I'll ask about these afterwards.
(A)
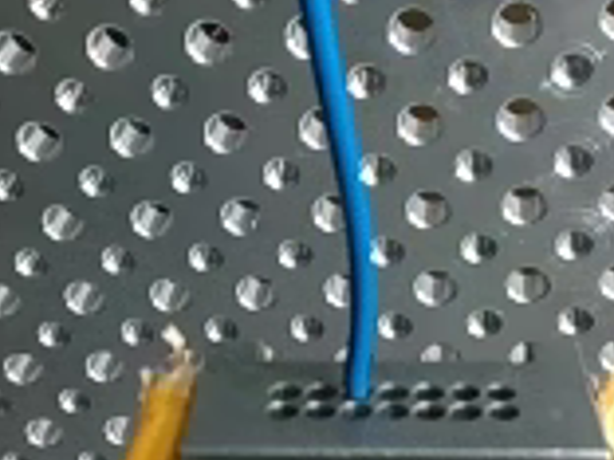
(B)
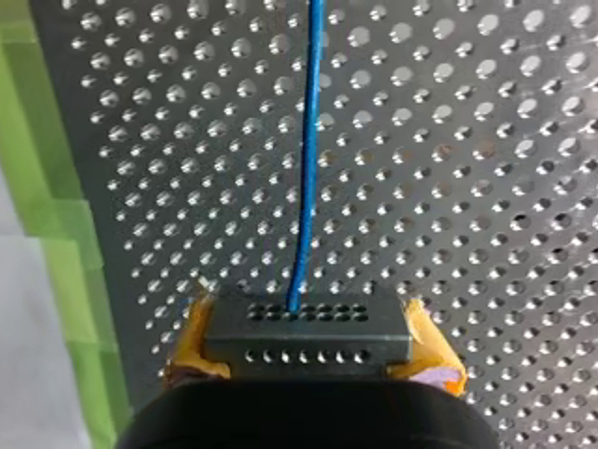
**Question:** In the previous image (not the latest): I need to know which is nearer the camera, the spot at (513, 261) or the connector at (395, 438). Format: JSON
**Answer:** {"estimate": "connector at (395, 438)"}

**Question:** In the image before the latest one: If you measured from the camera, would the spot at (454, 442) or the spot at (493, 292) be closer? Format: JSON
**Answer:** {"estimate": "spot at (454, 442)"}

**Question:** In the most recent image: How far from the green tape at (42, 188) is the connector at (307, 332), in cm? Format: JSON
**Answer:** {"estimate_cm": 28.9}

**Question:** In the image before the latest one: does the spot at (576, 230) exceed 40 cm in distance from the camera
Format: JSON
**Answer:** {"estimate": false}

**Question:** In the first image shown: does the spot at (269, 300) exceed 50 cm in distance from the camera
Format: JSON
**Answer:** {"estimate": false}

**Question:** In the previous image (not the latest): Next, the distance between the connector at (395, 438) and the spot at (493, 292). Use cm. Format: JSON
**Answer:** {"estimate_cm": 14.7}

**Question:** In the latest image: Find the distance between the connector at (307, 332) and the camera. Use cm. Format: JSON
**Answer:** {"estimate_cm": 11.2}

